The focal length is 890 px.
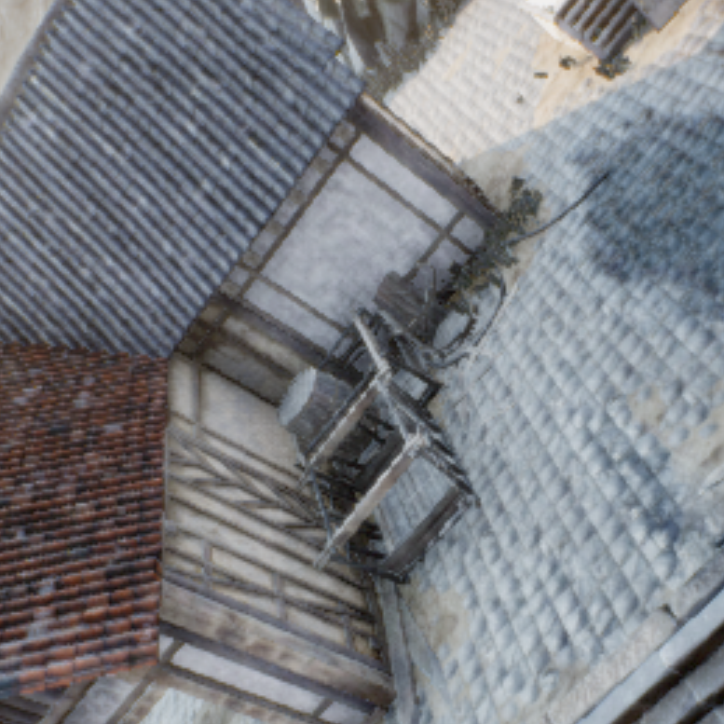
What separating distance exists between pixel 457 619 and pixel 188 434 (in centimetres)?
397

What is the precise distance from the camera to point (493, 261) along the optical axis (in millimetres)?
12504

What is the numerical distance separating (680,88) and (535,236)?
8.10ft

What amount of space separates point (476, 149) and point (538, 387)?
6188 mm

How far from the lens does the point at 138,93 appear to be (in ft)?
39.0

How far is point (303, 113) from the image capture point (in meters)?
11.1

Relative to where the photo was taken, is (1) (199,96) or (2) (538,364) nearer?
(2) (538,364)

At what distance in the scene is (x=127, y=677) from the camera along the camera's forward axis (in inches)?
287

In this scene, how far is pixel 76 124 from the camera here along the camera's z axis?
1228 cm

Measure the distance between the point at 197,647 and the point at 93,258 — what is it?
592 centimetres

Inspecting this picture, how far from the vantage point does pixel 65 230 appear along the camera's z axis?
12.4 meters

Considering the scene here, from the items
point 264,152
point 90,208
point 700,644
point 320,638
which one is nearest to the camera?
point 700,644

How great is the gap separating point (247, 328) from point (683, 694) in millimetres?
8087

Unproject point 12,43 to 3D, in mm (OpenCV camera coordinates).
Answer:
(-24060, -21755, 67145)

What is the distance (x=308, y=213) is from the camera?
12292 mm

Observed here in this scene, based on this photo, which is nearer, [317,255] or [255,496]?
[255,496]

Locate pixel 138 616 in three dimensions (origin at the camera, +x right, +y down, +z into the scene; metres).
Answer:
(-1.90, 2.21, 7.66)

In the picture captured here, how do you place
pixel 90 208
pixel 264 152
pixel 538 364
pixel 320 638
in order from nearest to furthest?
pixel 320 638 < pixel 538 364 < pixel 264 152 < pixel 90 208

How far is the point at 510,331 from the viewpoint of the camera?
11.2 meters

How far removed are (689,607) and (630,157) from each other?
619 cm

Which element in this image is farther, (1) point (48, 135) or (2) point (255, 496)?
(1) point (48, 135)

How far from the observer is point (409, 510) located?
10.7m

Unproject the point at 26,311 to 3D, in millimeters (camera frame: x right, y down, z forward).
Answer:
(-4542, -612, 12766)
